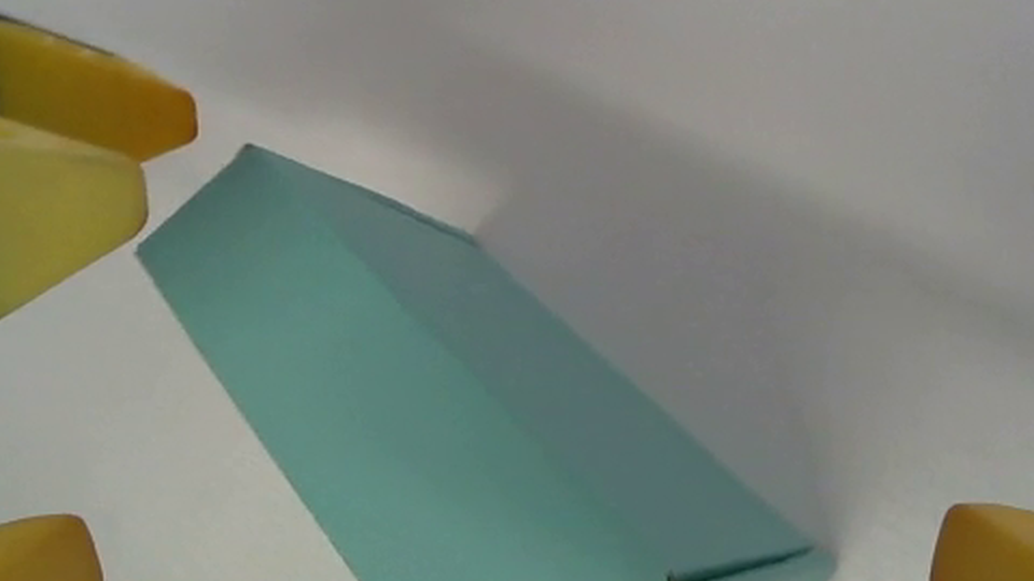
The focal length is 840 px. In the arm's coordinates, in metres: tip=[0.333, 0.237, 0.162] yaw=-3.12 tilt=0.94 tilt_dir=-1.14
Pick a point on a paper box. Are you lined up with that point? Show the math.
Paper box: pixel (554, 547)
Spot straight below the gripper: (634, 553)
Gap right in the picture ≈ -0.012 m
Gap up in the picture ≈ 0.000 m
Picture right, in the arm's axes = (cos(yaw), sin(yaw)) = (cos(-3.12), sin(-3.12)) = (-1.000, -0.022)
Picture up, in the arm's axes = (-sin(yaw), cos(yaw)) = (0.022, -1.000)
Move = gap right * picture right + gap up * picture up = -0.012 * (-1.000, -0.022) + 0.000 * (0.022, -1.000) = (0.012, 0.000) m
Goal = tip + move = (0.333, 0.237) + (0.012, 0.000) = (0.345, 0.237) m
Distance to move = sqrt(0.012^2 + 0.000^2) = 0.012 m
Lined up (within 0.02 m)? 0.012 < 0.02, so yes
